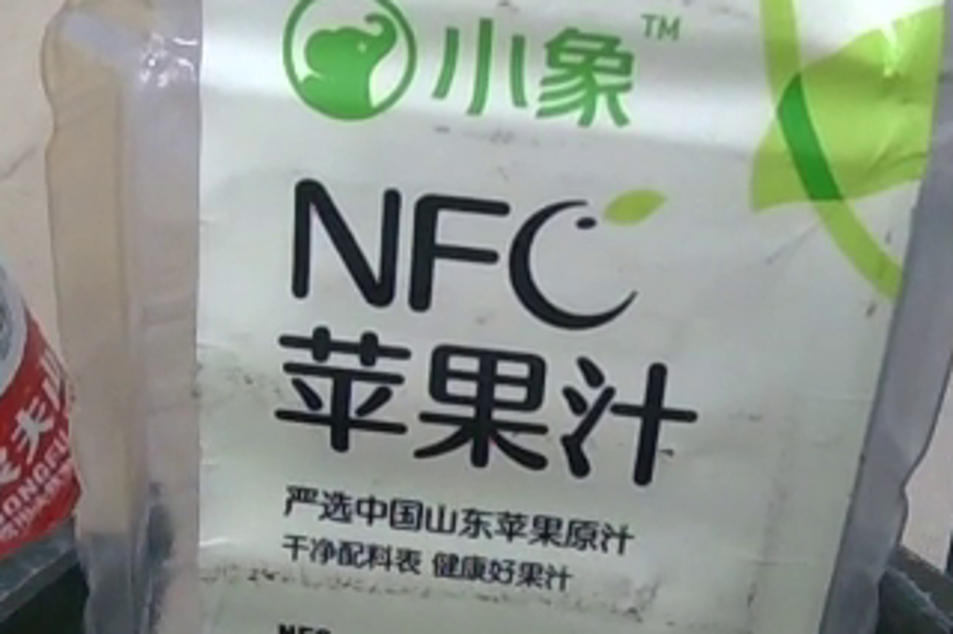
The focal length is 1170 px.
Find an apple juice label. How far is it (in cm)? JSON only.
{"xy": [564, 150], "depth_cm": 8.0}
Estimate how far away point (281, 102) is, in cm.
8.0
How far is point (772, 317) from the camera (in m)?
0.084
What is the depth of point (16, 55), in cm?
41.3
